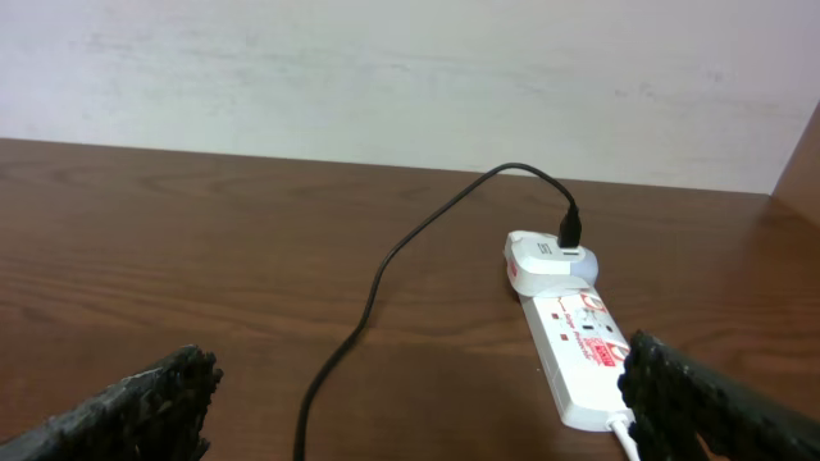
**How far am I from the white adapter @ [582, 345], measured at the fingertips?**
Distance from the fingertips to the white adapter @ [582, 345]: 23.6 cm.

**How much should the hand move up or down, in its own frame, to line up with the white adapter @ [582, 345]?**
It's 12.4 cm down in the gripper's frame.

